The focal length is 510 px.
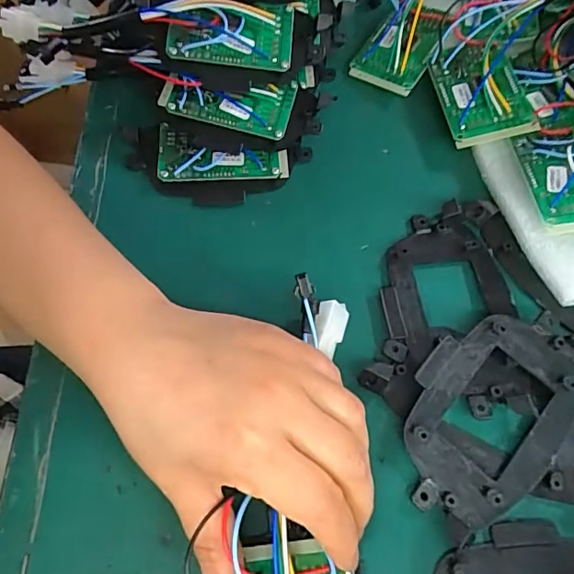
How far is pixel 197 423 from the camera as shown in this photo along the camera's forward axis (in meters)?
0.20

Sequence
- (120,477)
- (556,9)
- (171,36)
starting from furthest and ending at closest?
1. (556,9)
2. (171,36)
3. (120,477)

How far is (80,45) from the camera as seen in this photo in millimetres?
318

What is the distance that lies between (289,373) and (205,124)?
0.17 metres

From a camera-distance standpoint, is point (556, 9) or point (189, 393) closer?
point (189, 393)

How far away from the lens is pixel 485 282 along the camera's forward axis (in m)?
0.30

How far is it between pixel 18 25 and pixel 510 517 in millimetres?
391

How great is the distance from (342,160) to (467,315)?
12.0 centimetres

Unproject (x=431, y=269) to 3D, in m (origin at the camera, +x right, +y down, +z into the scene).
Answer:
(0.083, -0.011, 0.301)

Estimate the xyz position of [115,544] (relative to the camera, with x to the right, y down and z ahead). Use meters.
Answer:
(-0.079, 0.116, 0.241)

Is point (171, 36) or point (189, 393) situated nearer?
point (189, 393)

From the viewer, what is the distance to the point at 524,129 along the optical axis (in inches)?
12.67

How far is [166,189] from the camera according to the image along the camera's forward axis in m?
0.32

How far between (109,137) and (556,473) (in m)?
0.32

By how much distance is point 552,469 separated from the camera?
0.846 ft

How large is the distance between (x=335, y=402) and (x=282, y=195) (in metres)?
0.14

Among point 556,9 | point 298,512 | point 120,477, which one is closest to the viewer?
point 298,512

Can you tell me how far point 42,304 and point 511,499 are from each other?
0.768 feet

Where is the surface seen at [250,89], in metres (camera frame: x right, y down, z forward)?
(-0.023, -0.124, 0.310)

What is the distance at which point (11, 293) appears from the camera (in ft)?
0.79

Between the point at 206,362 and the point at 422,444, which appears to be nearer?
the point at 206,362

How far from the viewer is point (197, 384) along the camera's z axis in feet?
0.68

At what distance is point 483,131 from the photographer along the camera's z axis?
1.067ft
